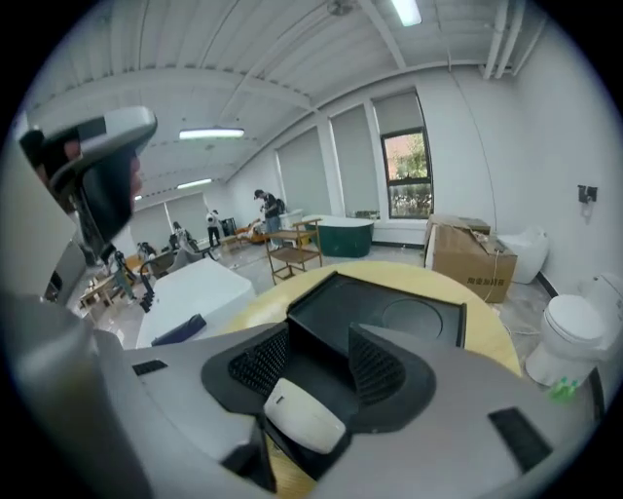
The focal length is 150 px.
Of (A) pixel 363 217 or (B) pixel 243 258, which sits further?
(B) pixel 243 258

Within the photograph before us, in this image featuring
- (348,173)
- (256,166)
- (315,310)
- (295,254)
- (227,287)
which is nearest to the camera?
(315,310)

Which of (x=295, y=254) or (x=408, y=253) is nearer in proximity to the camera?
(x=295, y=254)

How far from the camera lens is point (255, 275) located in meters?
2.611

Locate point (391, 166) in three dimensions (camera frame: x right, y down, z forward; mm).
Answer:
(1427, -1561, 2300)

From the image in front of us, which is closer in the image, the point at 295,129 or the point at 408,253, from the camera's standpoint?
the point at 408,253

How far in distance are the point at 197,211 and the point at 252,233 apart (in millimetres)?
3392

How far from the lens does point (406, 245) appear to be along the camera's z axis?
2.625 m

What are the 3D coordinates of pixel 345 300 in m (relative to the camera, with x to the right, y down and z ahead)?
(0.055, 0.087, 0.250)

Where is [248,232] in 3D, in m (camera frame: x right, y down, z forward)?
(-2.247, -0.648, 4.807)

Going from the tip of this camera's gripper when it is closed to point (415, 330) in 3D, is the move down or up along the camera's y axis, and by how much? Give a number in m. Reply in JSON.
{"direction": "down", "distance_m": 0.056}

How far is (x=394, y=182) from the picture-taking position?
2402mm

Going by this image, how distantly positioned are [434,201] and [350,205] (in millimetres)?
1668

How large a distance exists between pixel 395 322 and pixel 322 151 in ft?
11.621

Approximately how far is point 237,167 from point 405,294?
21.053 ft

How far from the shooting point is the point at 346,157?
8.899 feet

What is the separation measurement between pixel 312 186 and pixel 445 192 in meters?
2.812

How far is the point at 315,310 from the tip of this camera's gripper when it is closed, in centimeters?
14.3

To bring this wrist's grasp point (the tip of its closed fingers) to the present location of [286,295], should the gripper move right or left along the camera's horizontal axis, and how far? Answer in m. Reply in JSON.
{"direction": "left", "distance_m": 0.073}

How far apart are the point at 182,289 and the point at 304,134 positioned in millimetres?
3817

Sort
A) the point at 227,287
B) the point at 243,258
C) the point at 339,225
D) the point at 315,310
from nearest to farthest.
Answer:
the point at 315,310 < the point at 227,287 < the point at 339,225 < the point at 243,258

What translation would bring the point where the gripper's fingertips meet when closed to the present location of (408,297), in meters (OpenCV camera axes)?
(0.164, 0.024, 0.108)

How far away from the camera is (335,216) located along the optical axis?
10.350 ft

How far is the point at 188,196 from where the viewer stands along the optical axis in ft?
16.430

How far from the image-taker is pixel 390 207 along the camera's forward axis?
2.646 m

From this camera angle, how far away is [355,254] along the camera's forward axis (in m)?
2.515

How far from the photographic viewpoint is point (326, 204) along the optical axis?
349.3 centimetres
